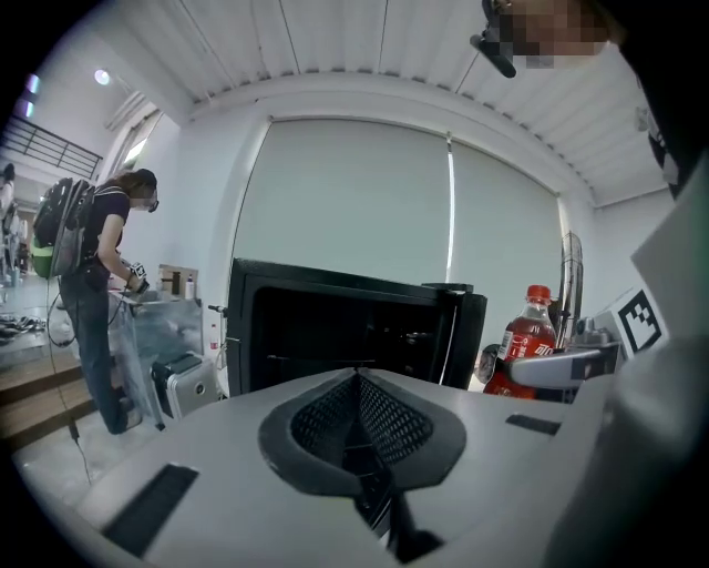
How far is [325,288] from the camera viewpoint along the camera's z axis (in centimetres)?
22.3

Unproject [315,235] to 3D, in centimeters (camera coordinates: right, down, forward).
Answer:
(-28.4, -35.6, 117.3)

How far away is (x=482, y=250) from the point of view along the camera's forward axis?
118.2 cm

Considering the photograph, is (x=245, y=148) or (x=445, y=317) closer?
(x=445, y=317)

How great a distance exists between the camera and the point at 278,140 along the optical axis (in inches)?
45.99

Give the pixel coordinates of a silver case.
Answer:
[183,382]

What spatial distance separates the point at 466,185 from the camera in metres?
1.178

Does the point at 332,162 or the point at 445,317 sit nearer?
the point at 445,317

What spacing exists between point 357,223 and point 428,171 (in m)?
0.779

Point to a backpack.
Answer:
(71,227)

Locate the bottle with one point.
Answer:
[525,346]

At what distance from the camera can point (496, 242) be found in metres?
1.180

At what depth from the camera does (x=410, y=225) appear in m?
1.177

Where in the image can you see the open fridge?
(343,332)

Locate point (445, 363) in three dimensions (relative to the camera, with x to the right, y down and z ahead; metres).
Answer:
(0.172, 0.148, 0.274)

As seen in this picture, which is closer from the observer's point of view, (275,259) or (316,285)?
(316,285)

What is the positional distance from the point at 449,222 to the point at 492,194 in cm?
62.8

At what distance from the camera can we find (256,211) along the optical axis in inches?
46.05

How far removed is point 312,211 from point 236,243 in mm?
678

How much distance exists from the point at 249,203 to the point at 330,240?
2.537 feet

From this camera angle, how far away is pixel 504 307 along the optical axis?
46.58 inches
